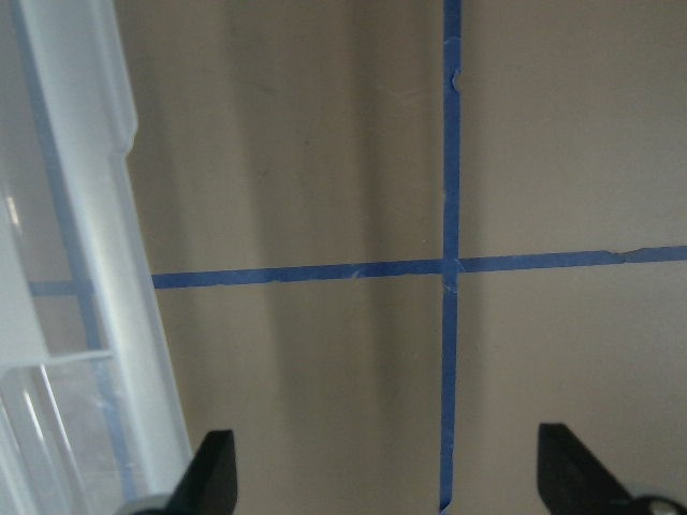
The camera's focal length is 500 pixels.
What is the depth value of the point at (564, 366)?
13.9 in
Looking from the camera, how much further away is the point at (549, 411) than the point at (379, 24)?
3.2 in
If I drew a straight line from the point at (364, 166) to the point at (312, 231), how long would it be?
2.1 in
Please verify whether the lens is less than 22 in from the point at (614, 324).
yes
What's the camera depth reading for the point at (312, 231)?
12.5 in
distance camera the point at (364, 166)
12.1 in
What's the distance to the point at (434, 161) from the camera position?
12.1 in
